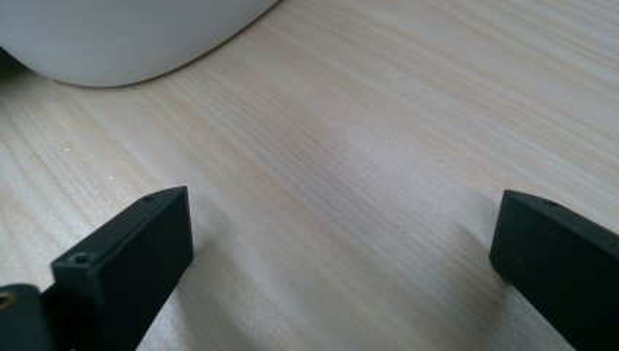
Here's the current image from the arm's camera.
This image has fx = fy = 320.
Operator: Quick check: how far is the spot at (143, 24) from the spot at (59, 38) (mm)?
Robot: 25 mm
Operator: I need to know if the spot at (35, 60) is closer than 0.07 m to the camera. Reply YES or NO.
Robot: NO
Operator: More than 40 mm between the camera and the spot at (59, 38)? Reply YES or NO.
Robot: YES
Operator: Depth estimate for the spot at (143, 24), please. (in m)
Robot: 0.105 m
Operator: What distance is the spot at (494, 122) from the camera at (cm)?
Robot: 12.0 cm
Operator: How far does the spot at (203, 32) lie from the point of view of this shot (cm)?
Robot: 12.3 cm
